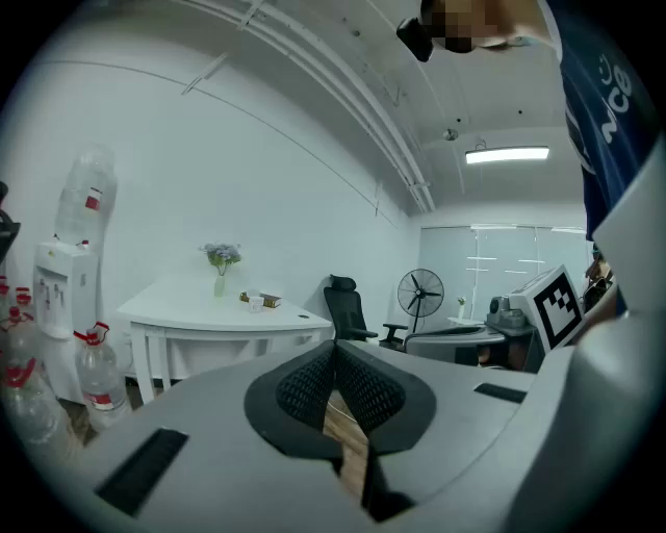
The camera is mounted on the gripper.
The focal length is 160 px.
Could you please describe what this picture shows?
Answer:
A wide-angle view from a gripper shows a white room with a table holding a vase of flowers, a water dispenser with large bottles on the left, an office chair, a standing fan, and a person partly visible at the upper right.
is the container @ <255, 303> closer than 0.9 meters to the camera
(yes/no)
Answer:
Yes
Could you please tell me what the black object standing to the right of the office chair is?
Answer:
A standing fan.
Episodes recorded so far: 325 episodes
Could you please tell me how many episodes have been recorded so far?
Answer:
So far, 325 episodes have been recorded.
